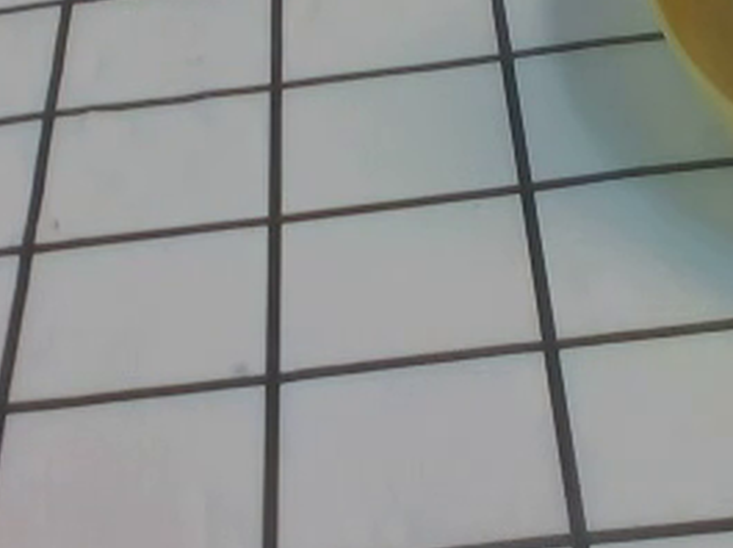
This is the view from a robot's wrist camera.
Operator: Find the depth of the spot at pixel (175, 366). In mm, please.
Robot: Approx. 302 mm
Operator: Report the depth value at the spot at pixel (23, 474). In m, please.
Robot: Approx. 0.291 m
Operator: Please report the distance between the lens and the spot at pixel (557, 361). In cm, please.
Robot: Approx. 28.9 cm
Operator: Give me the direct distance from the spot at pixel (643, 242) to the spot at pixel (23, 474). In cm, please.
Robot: Approx. 11.8 cm
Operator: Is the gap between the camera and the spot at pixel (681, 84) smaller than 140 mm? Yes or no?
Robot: No
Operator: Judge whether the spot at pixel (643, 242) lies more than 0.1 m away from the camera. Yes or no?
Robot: Yes
